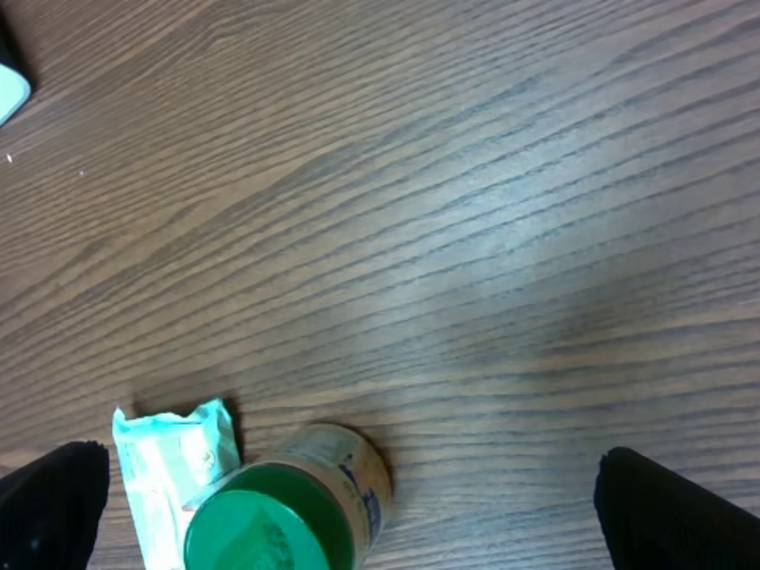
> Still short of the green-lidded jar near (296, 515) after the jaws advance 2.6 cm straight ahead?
Yes
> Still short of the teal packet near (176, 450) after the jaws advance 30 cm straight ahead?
No
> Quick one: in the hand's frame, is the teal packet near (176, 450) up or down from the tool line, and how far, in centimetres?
down 12.4
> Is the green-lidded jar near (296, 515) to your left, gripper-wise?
Yes
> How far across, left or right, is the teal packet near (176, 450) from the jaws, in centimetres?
left 9.5
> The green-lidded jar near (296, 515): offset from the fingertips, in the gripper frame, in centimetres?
left 2.1, then down 8.5, then forward 6.4
